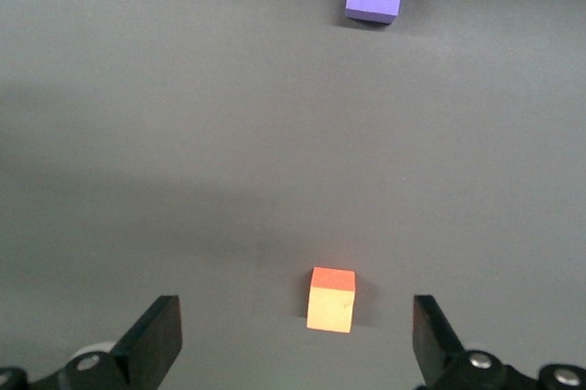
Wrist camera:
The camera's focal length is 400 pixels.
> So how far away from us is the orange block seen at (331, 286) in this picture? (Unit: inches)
Relative to the camera, the orange block seen at (331, 286) sits at a depth of 21.2 in.
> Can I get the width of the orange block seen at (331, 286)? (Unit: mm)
The physical width of the orange block seen at (331, 286) comes out to 58 mm.
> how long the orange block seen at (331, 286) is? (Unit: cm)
The real-world length of the orange block seen at (331, 286) comes to approximately 8.2 cm.
